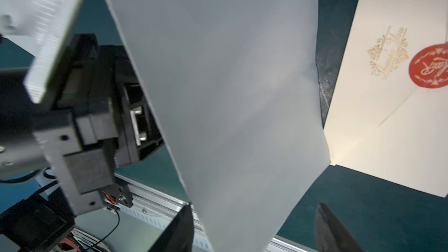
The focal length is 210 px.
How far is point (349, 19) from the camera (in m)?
0.148
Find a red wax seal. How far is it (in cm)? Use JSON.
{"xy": [437, 65], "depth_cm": 14.1}
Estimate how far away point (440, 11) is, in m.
0.128
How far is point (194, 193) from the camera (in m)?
0.099
